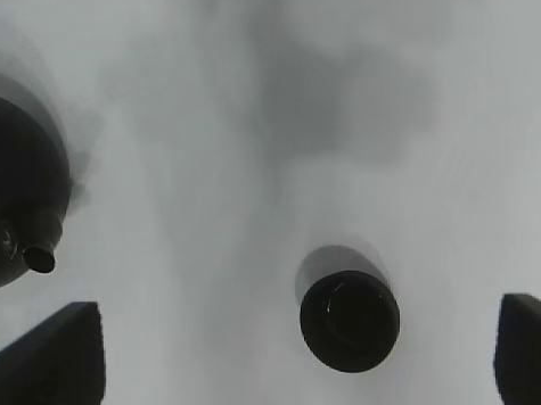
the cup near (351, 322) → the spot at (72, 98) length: 25 centimetres
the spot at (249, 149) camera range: 38 centimetres
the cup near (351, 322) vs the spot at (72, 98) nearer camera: the cup near (351, 322)
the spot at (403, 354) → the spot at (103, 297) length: 22 centimetres
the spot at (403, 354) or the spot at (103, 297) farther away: the spot at (103, 297)
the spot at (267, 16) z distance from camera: 37 centimetres
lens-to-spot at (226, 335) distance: 39 centimetres
